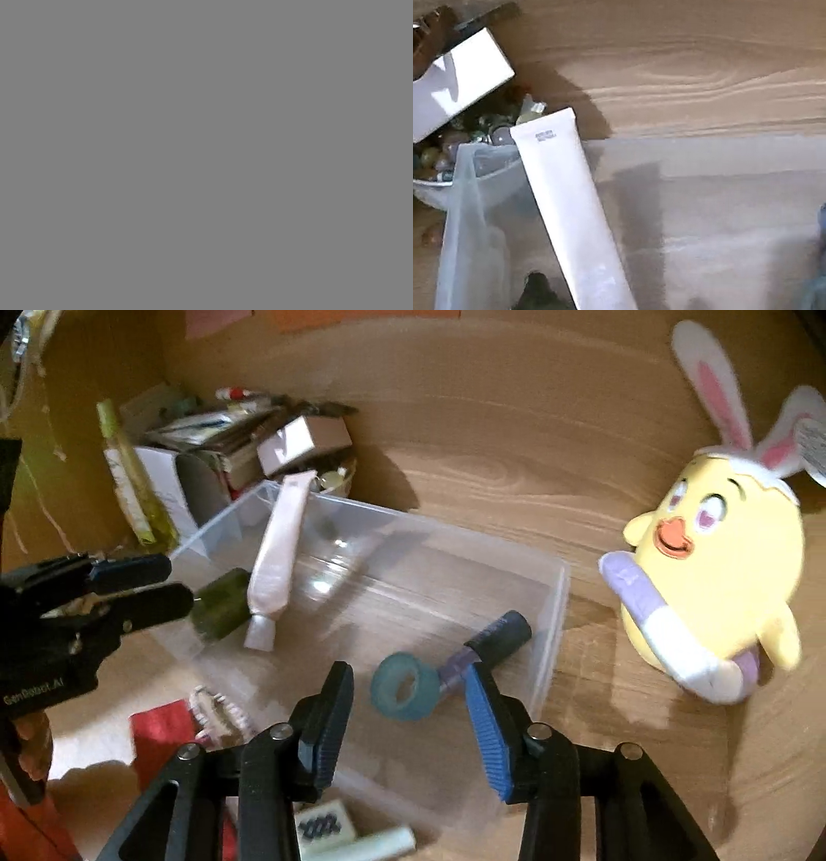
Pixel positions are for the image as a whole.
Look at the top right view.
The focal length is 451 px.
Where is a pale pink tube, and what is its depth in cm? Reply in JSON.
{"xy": [577, 246], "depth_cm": 20.8}
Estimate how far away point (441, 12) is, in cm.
23.0
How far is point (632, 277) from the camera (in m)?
0.27
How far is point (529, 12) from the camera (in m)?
0.29
